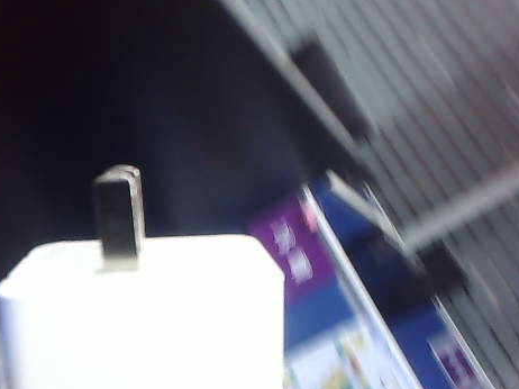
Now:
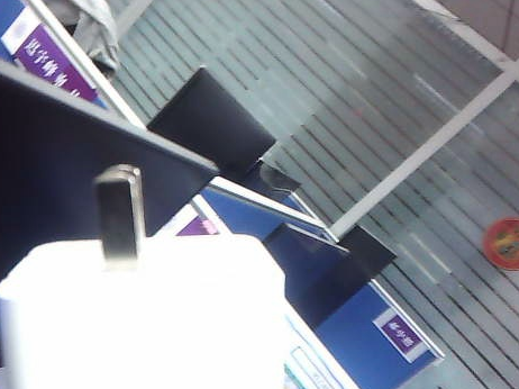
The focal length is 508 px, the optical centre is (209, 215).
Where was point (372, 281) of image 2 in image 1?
[436, 302]
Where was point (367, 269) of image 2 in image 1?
[438, 289]
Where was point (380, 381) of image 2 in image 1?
out of view
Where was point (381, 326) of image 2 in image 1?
[436, 351]
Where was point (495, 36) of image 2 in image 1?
out of view
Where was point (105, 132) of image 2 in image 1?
[281, 89]
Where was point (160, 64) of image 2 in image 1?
hidden
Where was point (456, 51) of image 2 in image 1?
out of view
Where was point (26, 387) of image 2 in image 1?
on the gripper
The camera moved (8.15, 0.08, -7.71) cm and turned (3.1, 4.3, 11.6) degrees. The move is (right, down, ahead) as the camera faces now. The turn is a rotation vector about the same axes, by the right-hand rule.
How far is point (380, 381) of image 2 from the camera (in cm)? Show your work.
Match in image 1: out of view, so can't triangulate
Depth ≈ 153.0 cm
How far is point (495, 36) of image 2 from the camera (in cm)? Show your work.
Match in image 1: out of view, so can't triangulate
Depth ≈ 293.8 cm
